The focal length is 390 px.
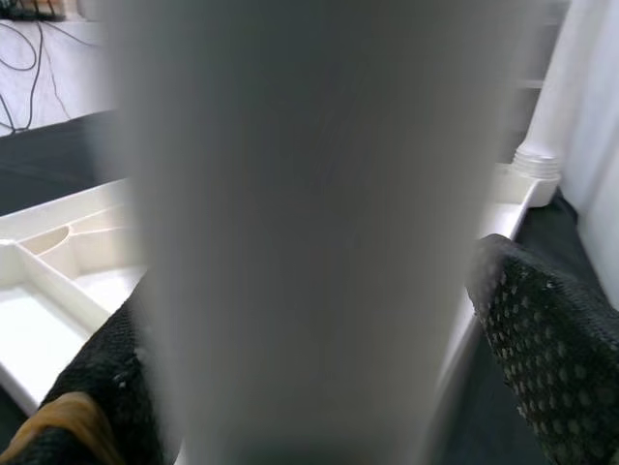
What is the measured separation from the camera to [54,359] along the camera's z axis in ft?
0.721

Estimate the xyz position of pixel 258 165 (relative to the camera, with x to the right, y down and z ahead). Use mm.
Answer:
(-6, -8, 47)

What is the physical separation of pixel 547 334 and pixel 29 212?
0.345 metres

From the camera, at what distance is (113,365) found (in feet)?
0.199

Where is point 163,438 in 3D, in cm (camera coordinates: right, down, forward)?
(-2.6, 3.7, 6.9)

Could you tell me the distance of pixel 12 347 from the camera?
0.746 ft

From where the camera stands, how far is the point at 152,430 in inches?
2.60

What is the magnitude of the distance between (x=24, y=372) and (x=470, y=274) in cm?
23.8

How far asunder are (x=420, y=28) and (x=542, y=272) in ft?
0.171

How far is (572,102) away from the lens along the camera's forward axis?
1.279 feet

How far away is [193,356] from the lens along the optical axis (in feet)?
0.208

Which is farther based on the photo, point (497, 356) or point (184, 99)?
point (497, 356)

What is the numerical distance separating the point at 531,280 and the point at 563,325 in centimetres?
1.0

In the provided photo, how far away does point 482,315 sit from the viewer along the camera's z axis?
91 millimetres

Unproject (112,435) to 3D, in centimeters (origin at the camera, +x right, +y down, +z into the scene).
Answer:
(-2.9, 3.0, 5.8)

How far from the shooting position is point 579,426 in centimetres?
6.1

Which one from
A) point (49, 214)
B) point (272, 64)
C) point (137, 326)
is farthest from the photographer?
point (49, 214)

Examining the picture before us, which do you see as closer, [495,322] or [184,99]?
[184,99]

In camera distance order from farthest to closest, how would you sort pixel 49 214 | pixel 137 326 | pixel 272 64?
pixel 49 214, pixel 137 326, pixel 272 64

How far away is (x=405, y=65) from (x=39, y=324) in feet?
0.918

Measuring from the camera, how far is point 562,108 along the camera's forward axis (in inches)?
15.43

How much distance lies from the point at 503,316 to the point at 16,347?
26.3 centimetres

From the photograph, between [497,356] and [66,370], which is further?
[497,356]
